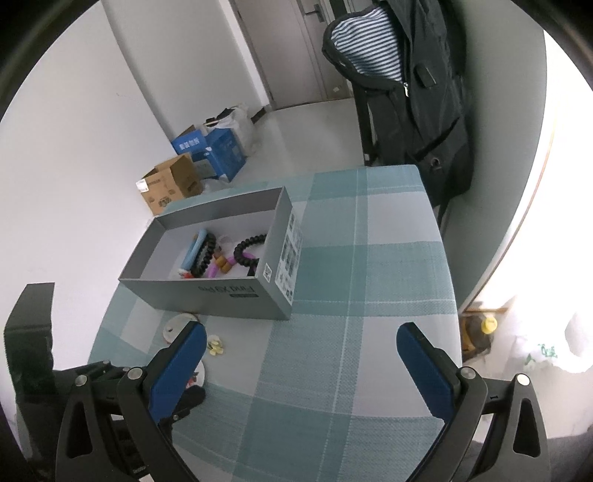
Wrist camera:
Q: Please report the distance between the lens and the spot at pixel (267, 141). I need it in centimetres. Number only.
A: 151.6
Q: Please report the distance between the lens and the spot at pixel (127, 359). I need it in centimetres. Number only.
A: 19.3
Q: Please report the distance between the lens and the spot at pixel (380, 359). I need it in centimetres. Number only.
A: 14.2
